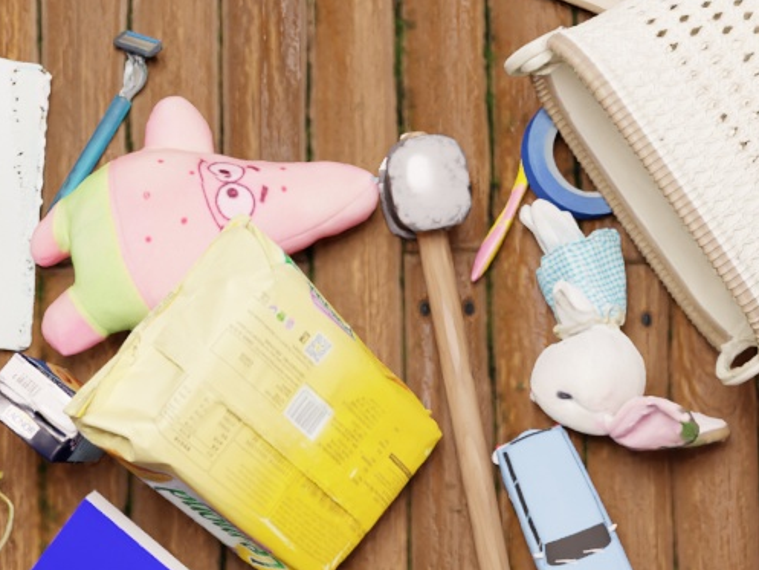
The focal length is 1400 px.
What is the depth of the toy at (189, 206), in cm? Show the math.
Endpoints: (41, 329), (375, 177)
True size ~ 24.1 cm
Apparent size = sqrt((375 - 41)**2 + (329 - 177)**2) = 367 px
Distance from the camera = focal length * true size / apparent size = 1400 * 24.1 / 367 = 91.9 cm
